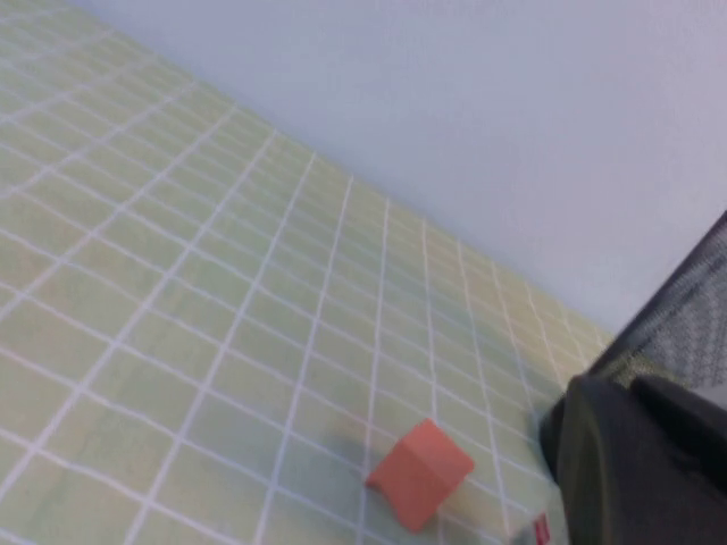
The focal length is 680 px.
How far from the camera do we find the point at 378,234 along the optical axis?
0.68m

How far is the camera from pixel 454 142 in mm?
770

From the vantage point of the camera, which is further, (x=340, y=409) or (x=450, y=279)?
(x=450, y=279)

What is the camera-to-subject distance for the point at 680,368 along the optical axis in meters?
0.45

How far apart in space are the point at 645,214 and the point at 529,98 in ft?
0.62

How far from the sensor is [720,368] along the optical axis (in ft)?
1.45

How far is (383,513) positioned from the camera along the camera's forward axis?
35.3 cm

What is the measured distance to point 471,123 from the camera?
759 millimetres

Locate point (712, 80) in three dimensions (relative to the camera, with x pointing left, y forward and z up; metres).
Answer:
(-0.365, 0.714, 0.209)

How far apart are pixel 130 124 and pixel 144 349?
0.937ft

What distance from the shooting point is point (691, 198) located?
76.8 centimetres

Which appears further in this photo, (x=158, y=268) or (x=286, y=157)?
(x=286, y=157)

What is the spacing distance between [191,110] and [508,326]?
37.6 cm

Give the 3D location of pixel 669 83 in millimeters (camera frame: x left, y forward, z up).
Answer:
(-323, 720, 207)

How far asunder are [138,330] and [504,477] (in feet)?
0.81

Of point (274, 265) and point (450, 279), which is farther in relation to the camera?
point (450, 279)

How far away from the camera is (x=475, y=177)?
2.576 ft

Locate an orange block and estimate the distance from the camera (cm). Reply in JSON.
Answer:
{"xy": [419, 472], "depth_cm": 34.6}
